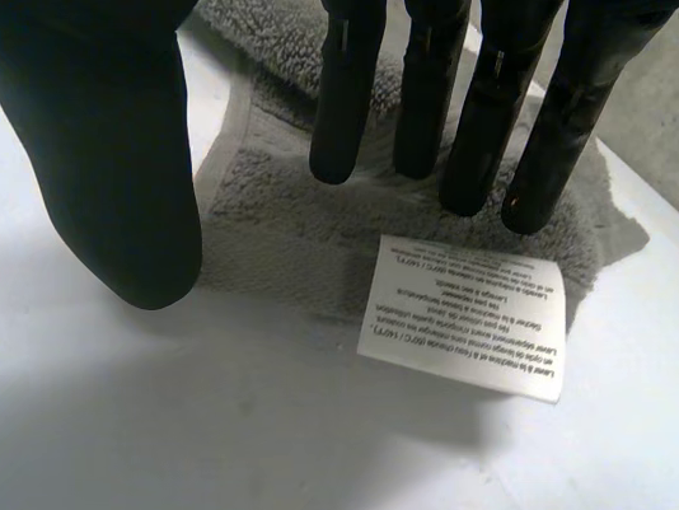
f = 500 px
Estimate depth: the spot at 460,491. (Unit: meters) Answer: About 0.287 m from the camera.
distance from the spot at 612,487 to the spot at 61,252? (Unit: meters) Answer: Roughly 0.385 m in a straight line.
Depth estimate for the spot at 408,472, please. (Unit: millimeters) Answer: Close to 287 mm.
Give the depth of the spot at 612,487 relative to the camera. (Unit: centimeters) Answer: Its depth is about 31.2 cm.
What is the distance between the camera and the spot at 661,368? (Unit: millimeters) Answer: Around 389 mm.
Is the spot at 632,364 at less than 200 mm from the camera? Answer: No
